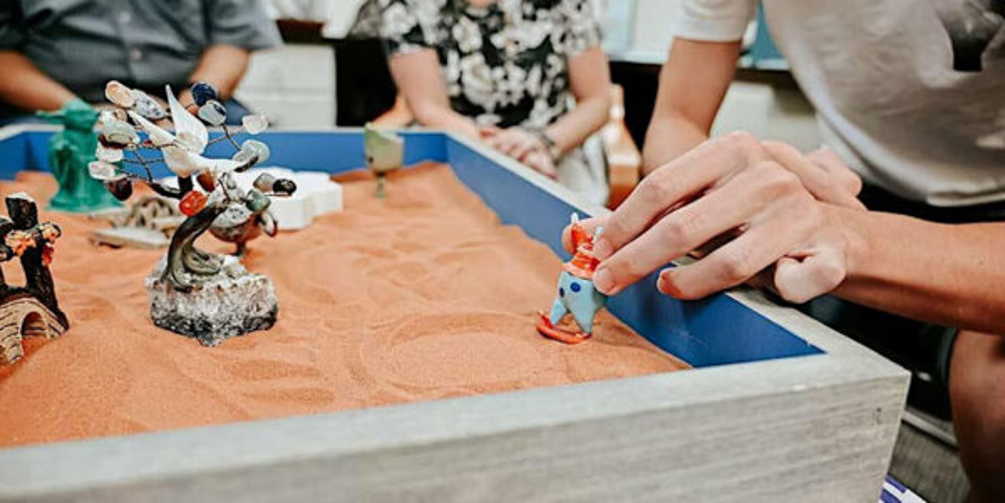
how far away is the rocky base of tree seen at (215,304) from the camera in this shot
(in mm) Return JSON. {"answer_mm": 538}
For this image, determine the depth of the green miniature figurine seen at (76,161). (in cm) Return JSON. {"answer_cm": 80.7}
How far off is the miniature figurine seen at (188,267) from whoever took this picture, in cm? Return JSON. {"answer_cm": 54.5}
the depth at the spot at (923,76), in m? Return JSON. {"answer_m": 0.721}
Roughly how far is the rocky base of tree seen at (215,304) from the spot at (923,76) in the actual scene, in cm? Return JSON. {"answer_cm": 53.9}
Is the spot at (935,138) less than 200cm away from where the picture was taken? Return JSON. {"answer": true}
